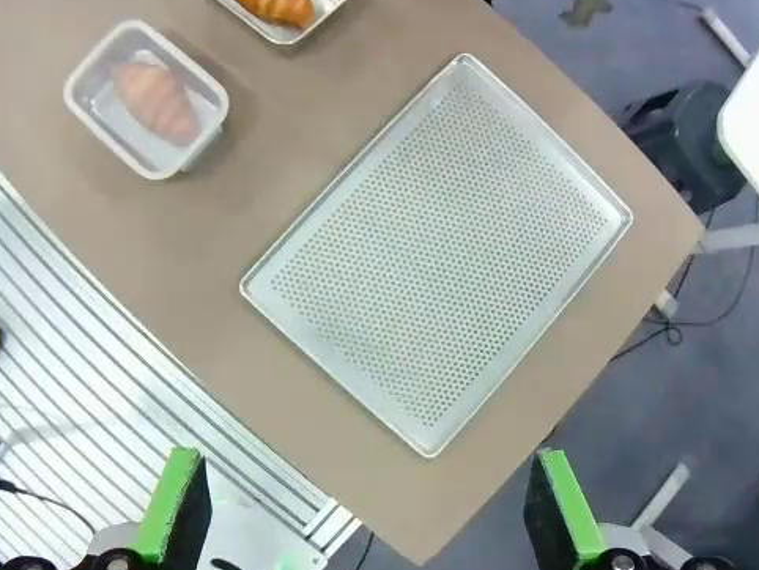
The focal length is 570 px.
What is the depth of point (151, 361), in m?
0.777
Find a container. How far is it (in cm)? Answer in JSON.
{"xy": [93, 98], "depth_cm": 62.5}
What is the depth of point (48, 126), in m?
0.632
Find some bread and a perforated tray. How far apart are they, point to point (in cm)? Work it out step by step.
Bread: at (153, 95), depth ~ 63.6 cm
Perforated tray: at (430, 266), depth ~ 66.7 cm
Gap in the image plane ~ 39.8 cm
Depth gap = 66.7 - 63.6 = 3.1 cm
Distance = sqrt(gap in the image plane**2 + depth gap**2) = sqrt(39.8**2 + 3.1**2) = 39.9 cm
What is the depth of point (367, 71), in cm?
66.2
